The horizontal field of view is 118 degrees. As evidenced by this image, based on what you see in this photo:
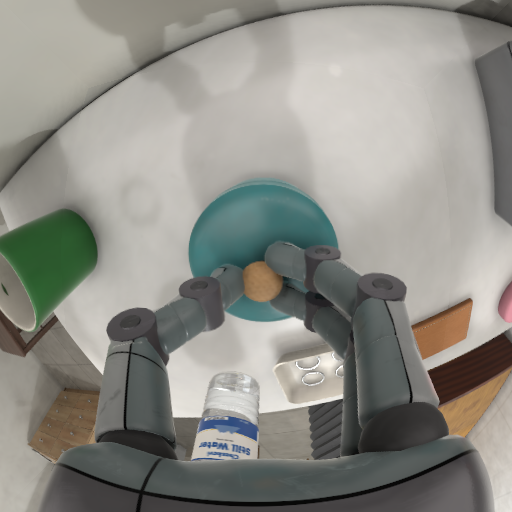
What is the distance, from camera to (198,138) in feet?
0.538

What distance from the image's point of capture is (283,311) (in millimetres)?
122

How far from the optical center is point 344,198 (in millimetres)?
178

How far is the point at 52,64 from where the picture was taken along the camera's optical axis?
76mm

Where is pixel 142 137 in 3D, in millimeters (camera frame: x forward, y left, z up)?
(164, 88, 92)

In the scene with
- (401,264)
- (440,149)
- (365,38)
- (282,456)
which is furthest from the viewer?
(282,456)

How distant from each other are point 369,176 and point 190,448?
3119mm

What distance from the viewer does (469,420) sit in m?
1.176

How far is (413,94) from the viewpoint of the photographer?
0.447 feet

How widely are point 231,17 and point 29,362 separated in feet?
9.812

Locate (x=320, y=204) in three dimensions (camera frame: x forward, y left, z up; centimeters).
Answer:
(18.1, -4.9, 3.9)

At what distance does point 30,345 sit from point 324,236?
5.905 ft

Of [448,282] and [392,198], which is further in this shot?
[448,282]

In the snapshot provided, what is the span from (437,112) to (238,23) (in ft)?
0.553

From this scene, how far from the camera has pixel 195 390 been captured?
291 millimetres

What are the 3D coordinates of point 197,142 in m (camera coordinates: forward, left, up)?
(0.165, 0.043, 0.083)

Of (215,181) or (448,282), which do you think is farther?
(448,282)

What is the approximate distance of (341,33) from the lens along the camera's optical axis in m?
0.122

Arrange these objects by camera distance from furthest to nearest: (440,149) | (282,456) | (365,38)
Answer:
(282,456)
(440,149)
(365,38)

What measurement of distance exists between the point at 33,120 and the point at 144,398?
0.701ft

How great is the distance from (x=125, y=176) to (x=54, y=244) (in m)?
0.081

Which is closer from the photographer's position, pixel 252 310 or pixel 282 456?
pixel 252 310

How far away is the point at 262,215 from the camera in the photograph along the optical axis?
125 mm
